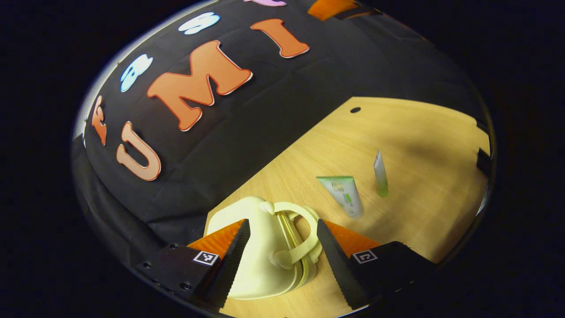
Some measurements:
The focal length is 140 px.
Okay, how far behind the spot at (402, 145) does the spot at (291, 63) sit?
about 19.7 cm
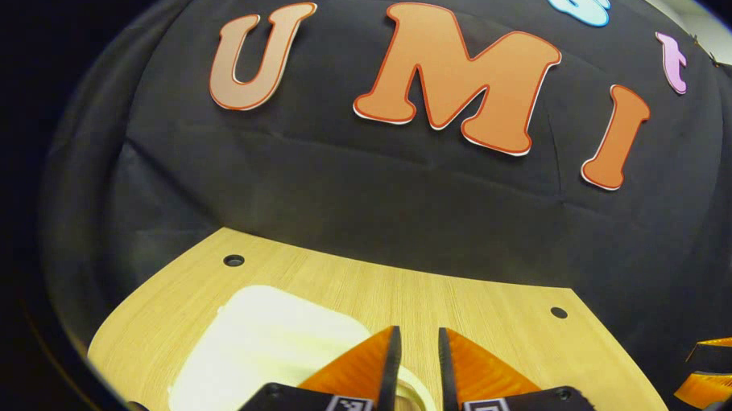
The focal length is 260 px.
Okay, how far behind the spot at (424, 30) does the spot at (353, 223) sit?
about 23.1 cm
